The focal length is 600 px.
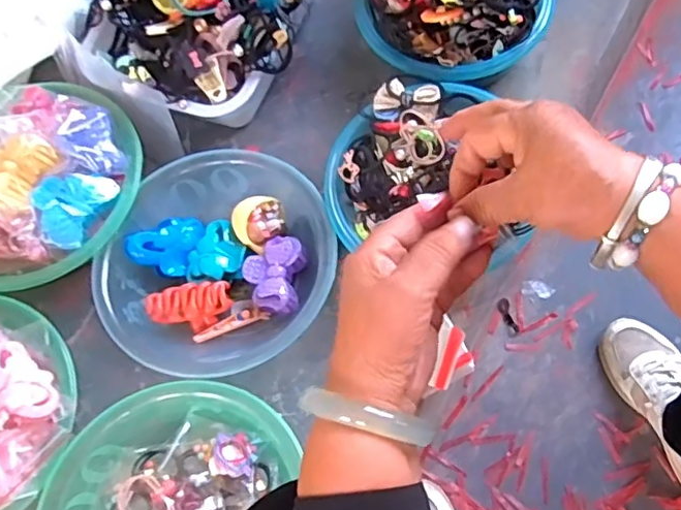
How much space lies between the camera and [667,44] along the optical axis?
936 mm

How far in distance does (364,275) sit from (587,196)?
12.3cm

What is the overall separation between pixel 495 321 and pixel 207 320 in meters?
0.372

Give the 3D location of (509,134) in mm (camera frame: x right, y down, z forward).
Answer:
(92, -64, 316)

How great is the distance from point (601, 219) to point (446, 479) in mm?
563

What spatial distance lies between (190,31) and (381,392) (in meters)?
0.522

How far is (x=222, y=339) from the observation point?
69.0cm

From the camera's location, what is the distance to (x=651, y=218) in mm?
265

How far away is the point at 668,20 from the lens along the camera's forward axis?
95.5 cm

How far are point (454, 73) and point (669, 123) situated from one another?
0.445 meters

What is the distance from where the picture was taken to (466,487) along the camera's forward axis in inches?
29.34

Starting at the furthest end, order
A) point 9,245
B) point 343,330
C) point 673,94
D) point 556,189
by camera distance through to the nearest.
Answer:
point 673,94
point 9,245
point 343,330
point 556,189

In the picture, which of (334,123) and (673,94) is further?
(673,94)

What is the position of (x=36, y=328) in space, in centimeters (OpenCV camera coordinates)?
(-28.2, 7.4, 65.4)

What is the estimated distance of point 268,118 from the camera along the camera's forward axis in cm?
79.0

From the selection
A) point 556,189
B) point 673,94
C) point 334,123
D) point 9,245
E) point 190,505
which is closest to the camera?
point 556,189

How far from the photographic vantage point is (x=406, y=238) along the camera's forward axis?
1.151 ft

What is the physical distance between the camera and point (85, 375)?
0.710m

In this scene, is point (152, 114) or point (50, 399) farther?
point (152, 114)

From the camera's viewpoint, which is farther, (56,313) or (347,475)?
(56,313)

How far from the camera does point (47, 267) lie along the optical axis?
693 millimetres

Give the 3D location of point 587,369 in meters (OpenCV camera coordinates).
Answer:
(0.333, 0.154, 0.759)

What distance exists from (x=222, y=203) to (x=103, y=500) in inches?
12.97
